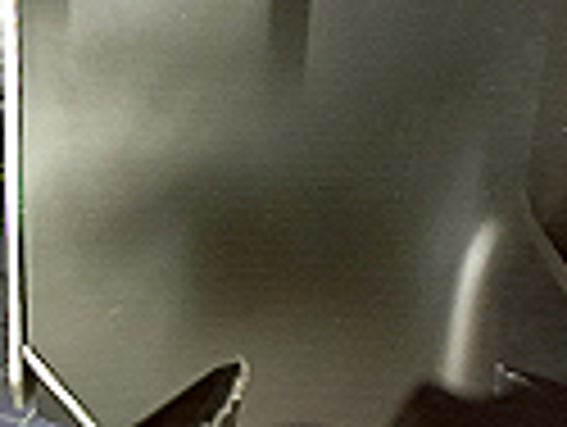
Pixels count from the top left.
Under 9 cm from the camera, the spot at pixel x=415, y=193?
Nope
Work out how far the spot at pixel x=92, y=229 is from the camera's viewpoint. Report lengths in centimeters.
About 14.7 cm.
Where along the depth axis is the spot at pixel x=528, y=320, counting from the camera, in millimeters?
Around 179 mm.
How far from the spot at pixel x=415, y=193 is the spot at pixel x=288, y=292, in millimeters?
~72 mm
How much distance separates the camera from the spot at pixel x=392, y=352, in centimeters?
Around 18.9 cm.
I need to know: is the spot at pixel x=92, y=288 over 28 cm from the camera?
Nope
